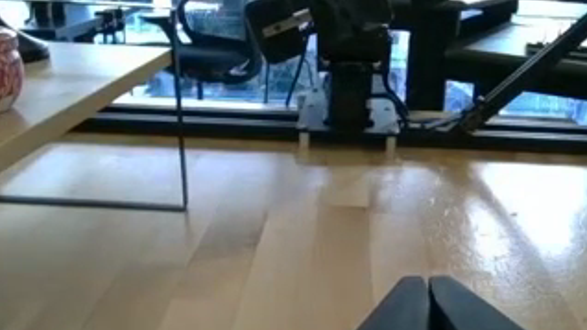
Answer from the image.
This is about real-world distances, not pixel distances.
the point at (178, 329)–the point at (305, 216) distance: 193 mm
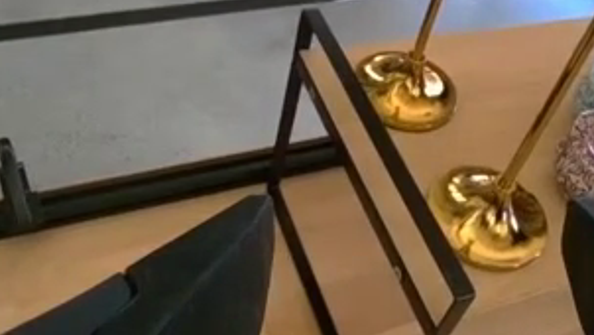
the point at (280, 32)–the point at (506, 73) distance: 1580 mm
